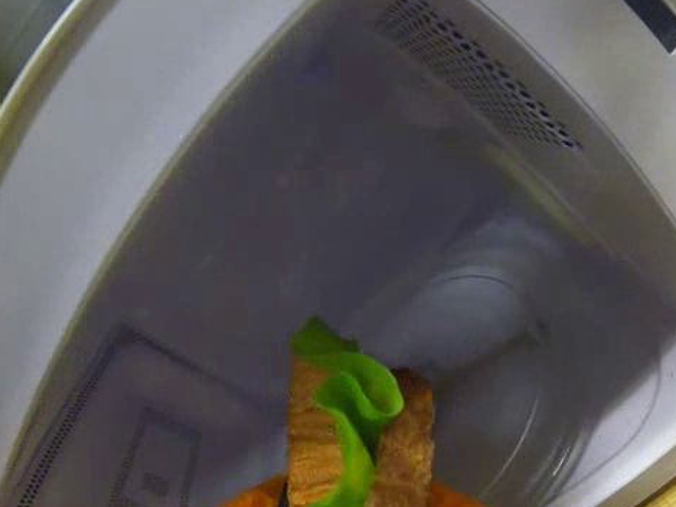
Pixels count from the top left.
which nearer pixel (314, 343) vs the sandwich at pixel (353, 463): the sandwich at pixel (353, 463)
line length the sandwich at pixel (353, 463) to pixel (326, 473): 0.7 cm
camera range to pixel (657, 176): 7.9 cm
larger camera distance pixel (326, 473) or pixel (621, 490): pixel (621, 490)
